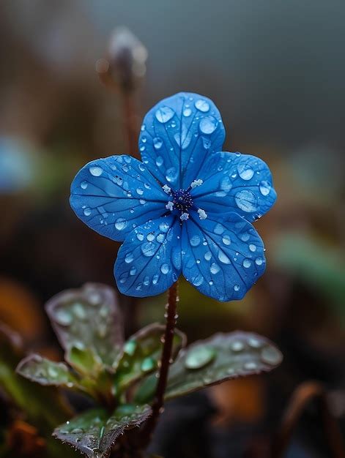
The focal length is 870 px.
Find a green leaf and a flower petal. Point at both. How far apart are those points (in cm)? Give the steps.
Green leaf: at (214, 363), depth: about 11.9 cm
Flower petal: at (116, 195), depth: about 9.7 cm
Offset across the image: about 2.5 cm
Depth offset = 11.9 - 9.7 = 2.2 cm
Straight-line distance = sqrt(offset across the image^2 + depth offset^2) = sqrt(2.5^2 + 2.2^2) = 3.3 cm
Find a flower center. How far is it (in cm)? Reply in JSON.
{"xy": [184, 201], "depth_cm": 10.2}
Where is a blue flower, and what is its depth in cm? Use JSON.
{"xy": [179, 204], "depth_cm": 10.2}
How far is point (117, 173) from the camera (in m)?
0.097
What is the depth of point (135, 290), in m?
0.096
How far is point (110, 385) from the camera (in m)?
0.116
